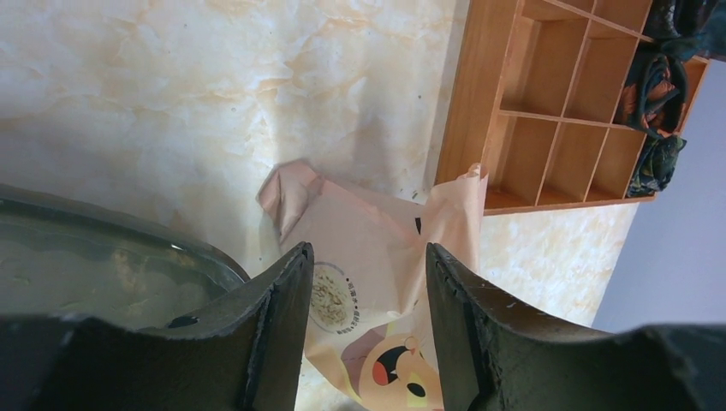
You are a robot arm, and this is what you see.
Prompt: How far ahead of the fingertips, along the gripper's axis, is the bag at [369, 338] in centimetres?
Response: Roughly 1.0 cm

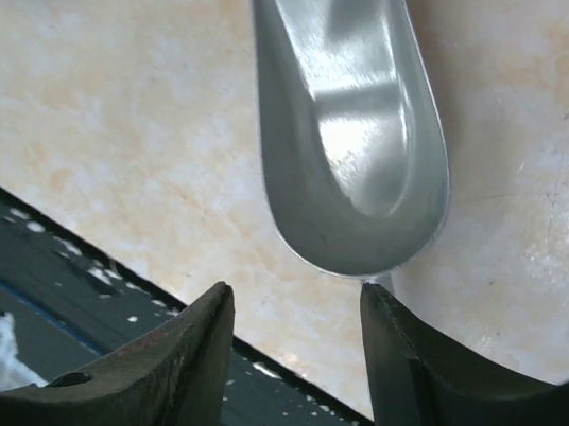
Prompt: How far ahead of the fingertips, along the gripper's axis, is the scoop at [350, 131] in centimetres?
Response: Roughly 10.1 cm

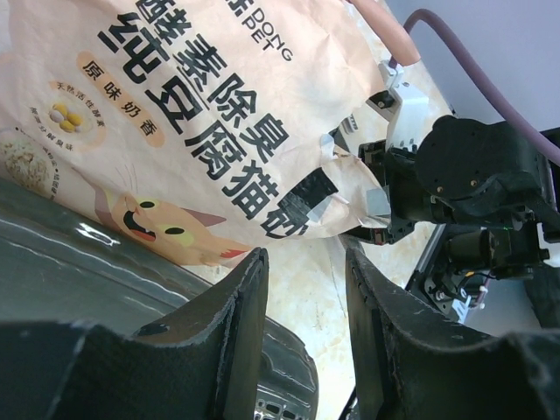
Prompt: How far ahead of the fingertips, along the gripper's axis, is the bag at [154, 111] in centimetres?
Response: Roughly 8.4 cm

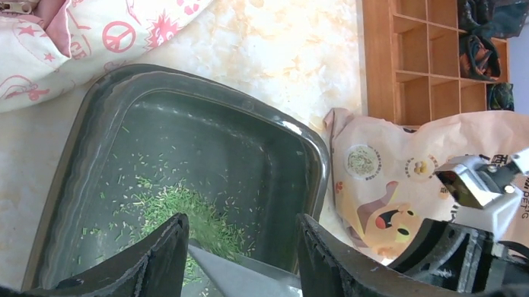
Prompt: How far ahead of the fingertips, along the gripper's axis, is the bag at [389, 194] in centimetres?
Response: Roughly 18.2 cm

